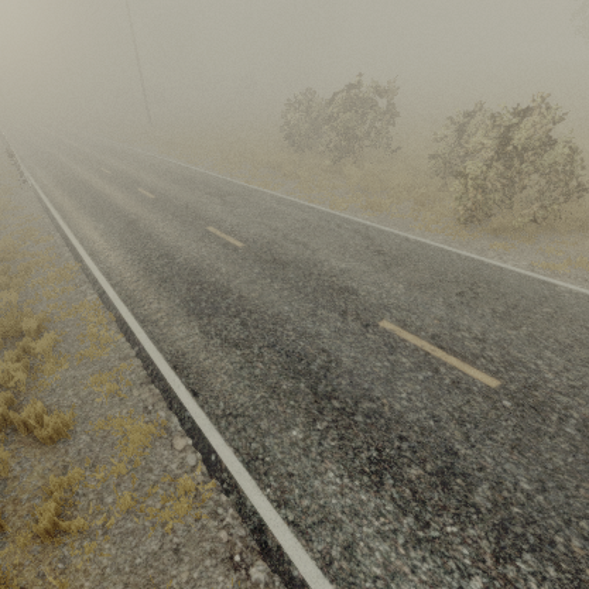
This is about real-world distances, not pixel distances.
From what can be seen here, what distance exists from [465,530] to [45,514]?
181 inches

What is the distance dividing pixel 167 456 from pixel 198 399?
3.41ft

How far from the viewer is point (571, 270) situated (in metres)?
10.1

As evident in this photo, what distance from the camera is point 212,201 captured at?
53.7 feet

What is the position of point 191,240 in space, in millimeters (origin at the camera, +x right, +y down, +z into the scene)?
(-3037, -1561, 12832)

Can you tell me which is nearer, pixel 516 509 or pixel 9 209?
pixel 516 509

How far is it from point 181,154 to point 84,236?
14374 millimetres

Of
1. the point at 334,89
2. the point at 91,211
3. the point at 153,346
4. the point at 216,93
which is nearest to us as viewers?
the point at 153,346

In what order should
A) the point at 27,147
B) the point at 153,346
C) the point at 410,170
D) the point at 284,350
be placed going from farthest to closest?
the point at 27,147
the point at 410,170
the point at 153,346
the point at 284,350

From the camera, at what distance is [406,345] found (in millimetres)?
7583

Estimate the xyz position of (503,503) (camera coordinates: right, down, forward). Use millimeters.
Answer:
(2153, 2190, 5003)

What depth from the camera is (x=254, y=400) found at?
6.70 metres

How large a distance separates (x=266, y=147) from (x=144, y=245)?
14.6m

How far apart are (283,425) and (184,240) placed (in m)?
8.09

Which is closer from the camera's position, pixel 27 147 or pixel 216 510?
pixel 216 510

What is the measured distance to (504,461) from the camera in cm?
547

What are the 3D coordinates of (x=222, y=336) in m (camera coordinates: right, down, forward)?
(-1.37, 0.78, 8.28)

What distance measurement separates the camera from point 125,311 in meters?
9.58

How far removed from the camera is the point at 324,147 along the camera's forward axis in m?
21.1

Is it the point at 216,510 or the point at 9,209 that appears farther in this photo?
the point at 9,209

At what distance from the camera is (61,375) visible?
7.91 meters
